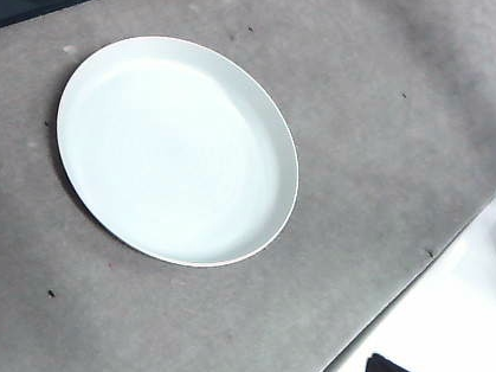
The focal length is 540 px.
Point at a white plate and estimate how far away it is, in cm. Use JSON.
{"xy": [178, 151], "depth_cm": 40.6}
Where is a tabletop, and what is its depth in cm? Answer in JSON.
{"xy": [137, 361], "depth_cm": 34.2}
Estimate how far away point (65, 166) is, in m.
0.36
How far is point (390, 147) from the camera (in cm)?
49.2
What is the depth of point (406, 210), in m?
0.47
